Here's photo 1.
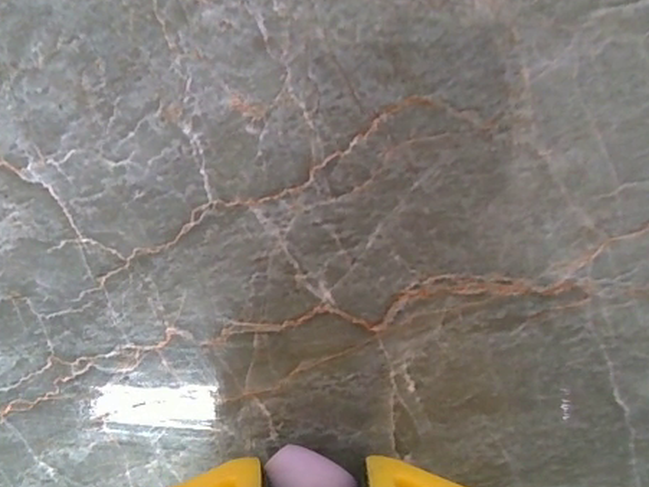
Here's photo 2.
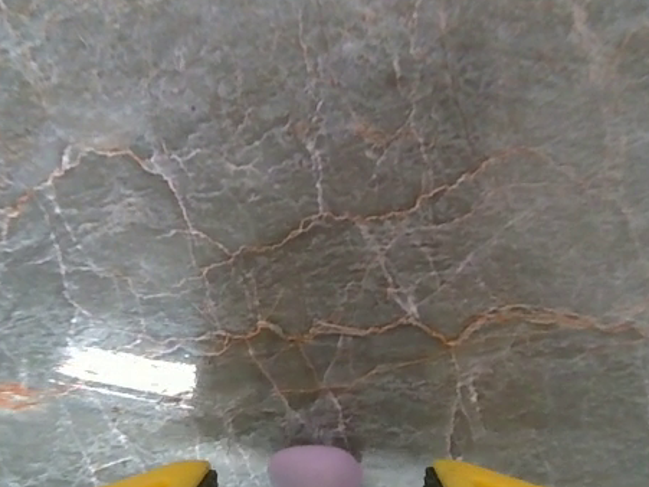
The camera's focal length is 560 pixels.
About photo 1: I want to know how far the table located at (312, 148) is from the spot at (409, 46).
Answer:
1.9 centimetres or so.
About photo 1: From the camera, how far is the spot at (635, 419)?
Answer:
Around 8.3 centimetres.
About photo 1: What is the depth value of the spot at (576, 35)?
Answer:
Estimated at 7.4 centimetres.
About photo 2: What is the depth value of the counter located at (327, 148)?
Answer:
It's roughly 9.1 centimetres from the lens.
